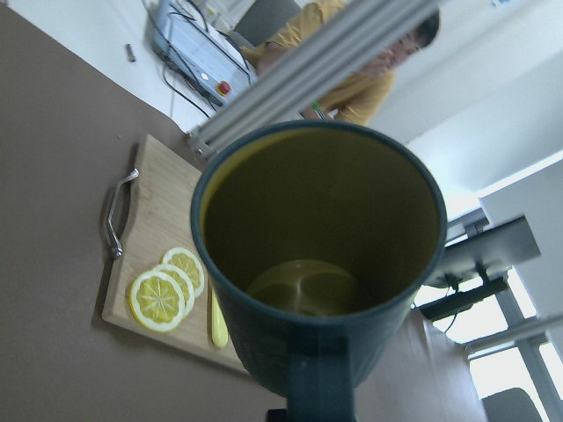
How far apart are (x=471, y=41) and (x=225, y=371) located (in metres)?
2.397

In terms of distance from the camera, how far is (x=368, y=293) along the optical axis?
18.5 centimetres

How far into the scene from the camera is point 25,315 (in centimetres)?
31.0

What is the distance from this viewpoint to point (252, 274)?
190 mm

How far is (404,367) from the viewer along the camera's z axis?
876mm

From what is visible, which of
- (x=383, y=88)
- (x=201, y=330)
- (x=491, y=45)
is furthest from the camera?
(x=491, y=45)

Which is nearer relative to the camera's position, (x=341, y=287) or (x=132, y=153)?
(x=341, y=287)

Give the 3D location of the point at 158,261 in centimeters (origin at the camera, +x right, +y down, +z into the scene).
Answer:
(-12.7, 5.0, 42.2)

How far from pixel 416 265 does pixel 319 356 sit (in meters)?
0.052

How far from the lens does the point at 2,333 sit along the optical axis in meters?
0.292

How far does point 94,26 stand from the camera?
0.721 m

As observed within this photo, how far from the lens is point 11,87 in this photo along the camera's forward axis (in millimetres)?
394

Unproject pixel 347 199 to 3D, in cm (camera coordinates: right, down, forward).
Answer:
(2.7, -0.6, 16.5)

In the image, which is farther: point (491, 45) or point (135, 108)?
point (491, 45)

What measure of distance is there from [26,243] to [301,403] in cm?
32.4

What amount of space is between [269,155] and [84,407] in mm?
279

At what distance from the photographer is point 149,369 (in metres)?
0.376

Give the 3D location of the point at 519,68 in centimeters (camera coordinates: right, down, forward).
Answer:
(124.9, -76.6, 214.5)

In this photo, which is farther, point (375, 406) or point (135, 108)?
point (375, 406)

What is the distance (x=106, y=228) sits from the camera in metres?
0.406

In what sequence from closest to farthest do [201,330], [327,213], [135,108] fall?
[327,213] < [201,330] < [135,108]

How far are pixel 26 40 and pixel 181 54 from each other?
1.557 feet

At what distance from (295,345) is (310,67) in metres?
0.443
